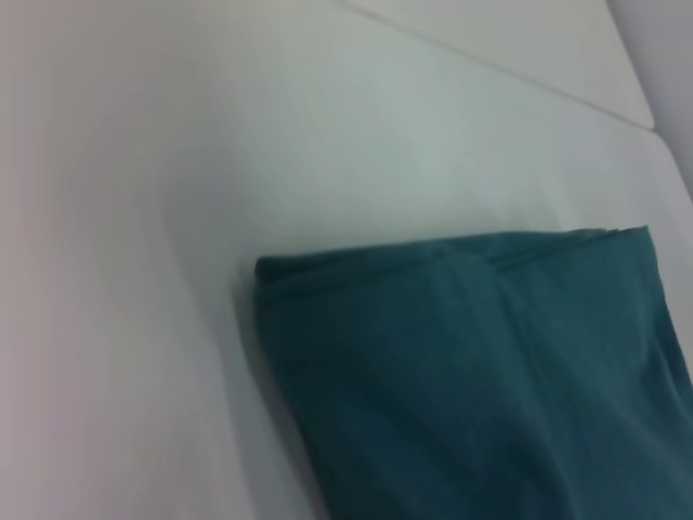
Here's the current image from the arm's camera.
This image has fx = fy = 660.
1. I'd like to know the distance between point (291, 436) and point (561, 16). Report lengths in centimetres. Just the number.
53.6
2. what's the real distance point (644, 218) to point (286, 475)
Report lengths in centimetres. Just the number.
45.4
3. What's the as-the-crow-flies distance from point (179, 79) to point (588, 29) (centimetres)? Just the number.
53.4
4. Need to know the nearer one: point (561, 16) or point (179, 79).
point (179, 79)
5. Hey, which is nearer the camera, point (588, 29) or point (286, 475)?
point (286, 475)
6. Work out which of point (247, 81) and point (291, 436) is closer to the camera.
point (291, 436)
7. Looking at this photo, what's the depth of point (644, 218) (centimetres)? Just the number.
56.5
